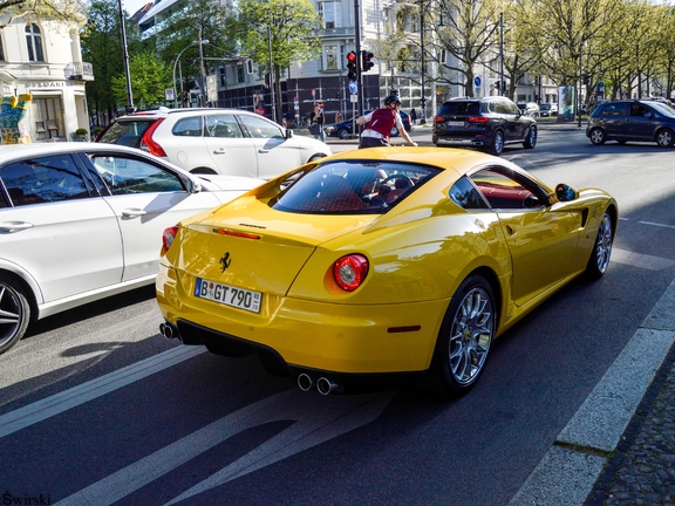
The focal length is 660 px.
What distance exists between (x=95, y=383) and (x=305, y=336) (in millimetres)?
1651

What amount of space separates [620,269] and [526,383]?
121 inches

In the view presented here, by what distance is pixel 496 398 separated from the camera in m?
3.81

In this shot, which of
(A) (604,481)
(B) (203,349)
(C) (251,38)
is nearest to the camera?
(A) (604,481)

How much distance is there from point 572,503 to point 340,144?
2979 centimetres

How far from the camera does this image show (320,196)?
418cm

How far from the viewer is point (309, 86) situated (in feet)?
196

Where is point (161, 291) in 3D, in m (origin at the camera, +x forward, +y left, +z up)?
(4.01, 1.07, -0.23)

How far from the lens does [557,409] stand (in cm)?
366

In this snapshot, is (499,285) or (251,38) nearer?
(499,285)

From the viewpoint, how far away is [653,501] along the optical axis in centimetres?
273

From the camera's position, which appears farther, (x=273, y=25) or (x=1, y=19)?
(x=273, y=25)

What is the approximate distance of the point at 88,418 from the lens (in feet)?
11.9

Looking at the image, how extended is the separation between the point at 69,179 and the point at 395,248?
317cm

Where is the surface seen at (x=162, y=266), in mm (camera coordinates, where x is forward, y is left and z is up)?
(4112, 1094, -84)

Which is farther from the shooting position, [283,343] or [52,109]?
[52,109]

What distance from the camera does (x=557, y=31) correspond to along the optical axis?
155ft

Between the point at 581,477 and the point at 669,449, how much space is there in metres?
0.50

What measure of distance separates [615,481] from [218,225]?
2.42 metres

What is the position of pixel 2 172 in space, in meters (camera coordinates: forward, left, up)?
(4.90, 2.50, 0.60)

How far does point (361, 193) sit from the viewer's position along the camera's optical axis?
4.12 metres

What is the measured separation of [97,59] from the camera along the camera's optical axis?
230 feet

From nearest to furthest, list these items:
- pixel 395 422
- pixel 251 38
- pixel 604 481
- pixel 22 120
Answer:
pixel 604 481 < pixel 395 422 < pixel 22 120 < pixel 251 38
